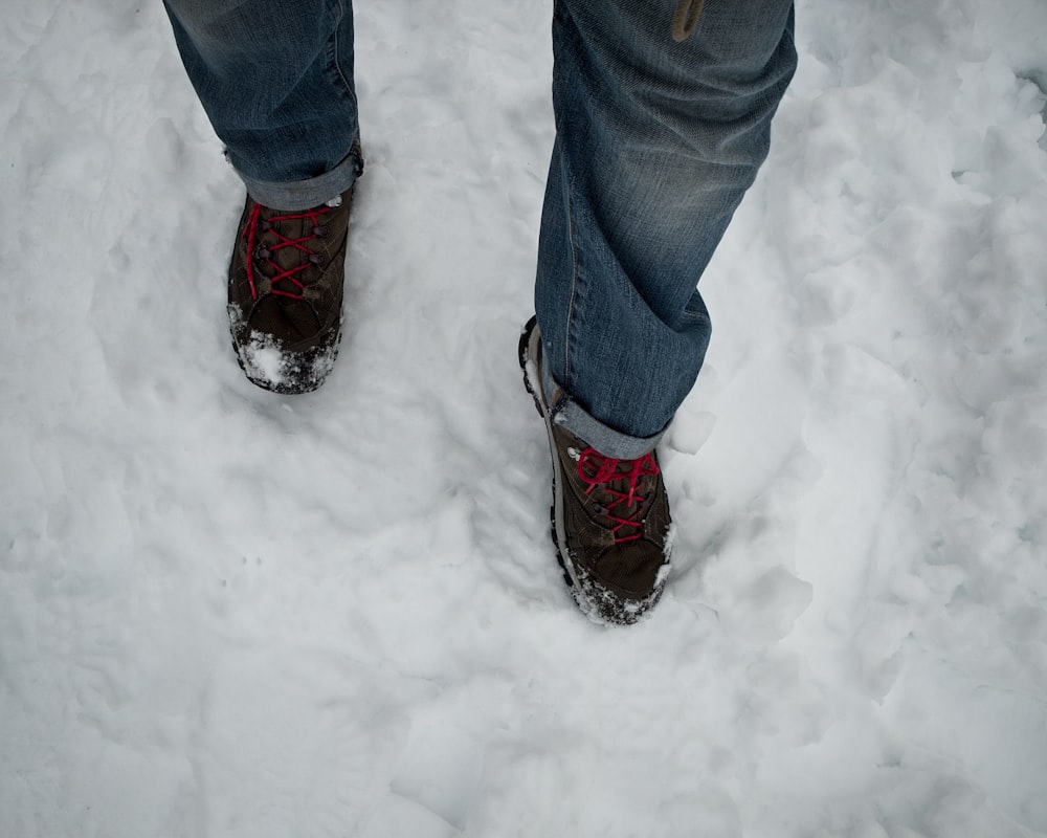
[request] Which object, the hiking boot at column 603, row 514 or pixel column 637, row 323, has more distance to the camera?
[reply] The hiking boot at column 603, row 514
[request] In this picture, how far from the camera is pixel column 675, row 207?
[reply] About 61.5cm
[request] Would you say the boot sole at column 557, row 533 lies more than 50cm from where the camera is?
[reply] Yes
[request] Work out how much farther the rolled jean cuff at column 309, row 186 lies from the camera than pixel column 607, row 127 does.
[reply] About 22.2cm
[request] How long would a straight line from the boot sole at column 557, row 533 to the rolled jean cuff at column 309, row 186 be?
[reply] About 37.5cm
[request] Is the gap between the camera and pixel column 3, row 643 smaller than 50cm?
[reply] No
